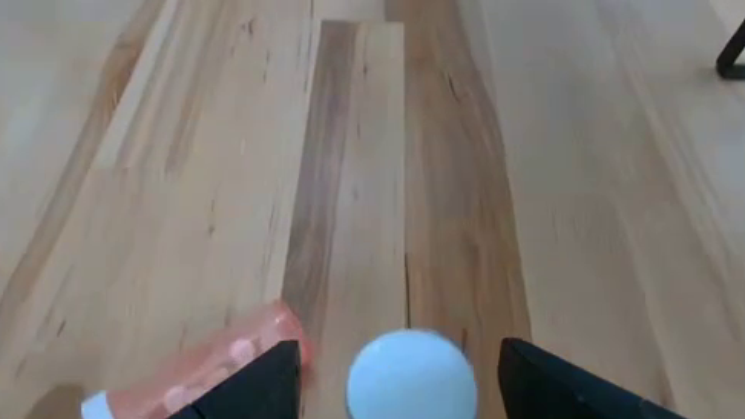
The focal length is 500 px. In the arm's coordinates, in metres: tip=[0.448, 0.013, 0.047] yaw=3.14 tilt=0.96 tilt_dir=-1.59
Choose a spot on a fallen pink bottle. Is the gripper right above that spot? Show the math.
Fallen pink bottle: at (192, 379)
Spot straight below the gripper: (409, 358)
Gap right in the image ~ -0.063 m
Gap up in the image ~ 0.014 m (measured parallel to the ground, though from here the point appears below the landing spot)
Image right, in the arm's axes = (cos(yaw), sin(yaw)) = (cos(3.14), sin(3.14)) = (-1.000, 0.002)
Image up, in the arm's axes = (-sin(yaw), cos(yaw)) = (-0.002, -1.000)
Move = gap right * image right + gap up * image up = -0.063 * (-1.000, 0.002) + 0.014 * (-0.002, -1.000) = (0.063, -0.014) m
Target = tip + move = (0.448, 0.013) + (0.063, -0.014) = (0.511, -0.001) m
Distance to move = sqrt(0.063**2 + (-0.014)**2) = 0.065 m
Lined up (within 0.02 m)? 0.065 >= 0.02, so no
